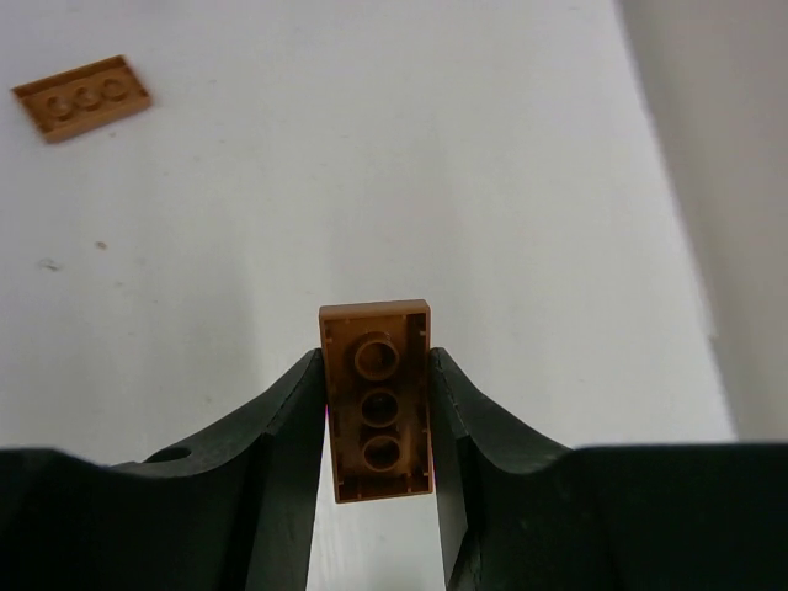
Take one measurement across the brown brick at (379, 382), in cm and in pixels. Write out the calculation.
Actual size ≈ 5.9 cm
Edges: (373, 303), (389, 496)
Apparent size = √((389 − 373)² + (496 − 303)²) = 194 px
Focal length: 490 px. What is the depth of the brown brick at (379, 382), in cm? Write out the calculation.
Depth = focal length × actual size ÷ apparent size = 490 × 5.9 ÷ 194 = 14.9 cm
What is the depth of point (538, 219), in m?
0.399
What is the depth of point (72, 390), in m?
0.254
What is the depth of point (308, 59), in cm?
34.9
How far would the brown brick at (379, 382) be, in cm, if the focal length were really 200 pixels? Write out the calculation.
Depth = focal length × actual size ÷ apparent size = 200 × 5.9 ÷ 194 = 6.1 cm
